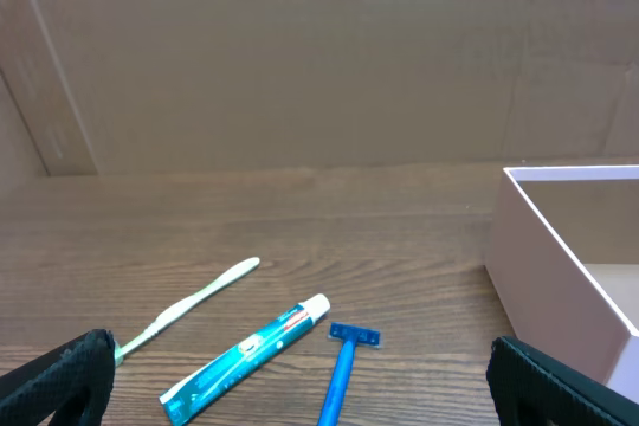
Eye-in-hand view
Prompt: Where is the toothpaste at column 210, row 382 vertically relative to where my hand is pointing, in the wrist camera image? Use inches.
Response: down by 6.1

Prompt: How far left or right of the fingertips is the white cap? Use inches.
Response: right by 0.5

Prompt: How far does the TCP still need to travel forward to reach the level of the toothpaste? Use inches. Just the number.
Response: 4.7

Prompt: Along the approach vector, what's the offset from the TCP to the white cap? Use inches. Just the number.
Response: 7.3

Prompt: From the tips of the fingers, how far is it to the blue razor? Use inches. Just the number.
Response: 8.5

